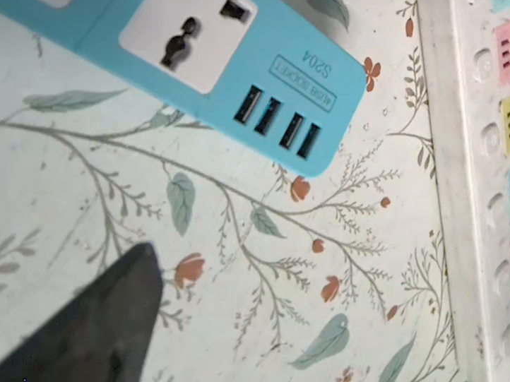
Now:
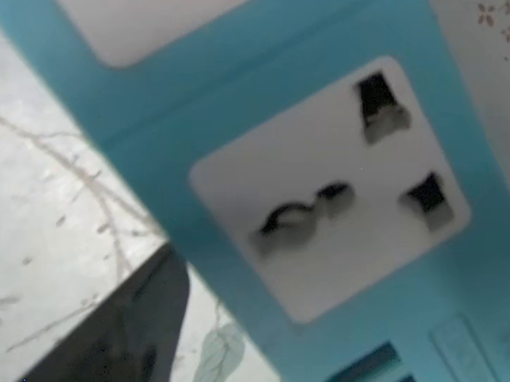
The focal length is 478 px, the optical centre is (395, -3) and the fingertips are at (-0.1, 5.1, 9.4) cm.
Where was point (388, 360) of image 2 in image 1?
[257, 94]
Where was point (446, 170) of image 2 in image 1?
out of view
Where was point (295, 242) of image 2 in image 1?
[184, 55]
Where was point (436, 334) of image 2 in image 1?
[272, 70]
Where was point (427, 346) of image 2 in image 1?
[272, 78]
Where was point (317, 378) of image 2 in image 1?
[229, 118]
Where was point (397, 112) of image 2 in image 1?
out of view
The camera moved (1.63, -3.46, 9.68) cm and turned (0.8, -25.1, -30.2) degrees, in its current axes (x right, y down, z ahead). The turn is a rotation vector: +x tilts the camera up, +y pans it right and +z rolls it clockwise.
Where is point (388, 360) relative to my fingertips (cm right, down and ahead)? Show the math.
Same point in image 1: (257, 94)
Lens distortion: small
With the camera's turn undone = (257, 94) rotated by (-0.8, 25.1, 30.2) degrees = (431, 70)
Shift in y = 70 - 360 = -290 px
Pixels from centre = 70 - (-3) = 73 px
Depth = (focal length · move down - pixels from centre · move ahead) / shift = (478 · (-3.46) - 73 · 9.68) / (-290) = (-1653.88 - 706.64) / (-290) = -2360.52 / (-290) = 8.1 cm
Right of the camera ≈ -0.1 cm
Down from the camera ≈ 5.8 cm
From the fingertips = (right, down, depth) - fingertips = (-0.1, 5.8, 8.1) - (-0.1, 5.1, 9.4) = (0.0, 0.7, -1.3) cm
Between the fingers? yes
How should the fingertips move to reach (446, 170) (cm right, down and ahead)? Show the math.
Same point in image 1: out of view, so can't triangulate
Depth ≈ 7.7 cm
Right of the camera ≈ 0.8 cm
Down from the camera ≈ 2.6 cm
From the fingertips = (right, down, depth) - fingertips = (0.8, 2.6, 7.7) - (-0.1, 5.1, 9.4) = (0.9, -2.5, -1.7) cm
Between the fingers? no
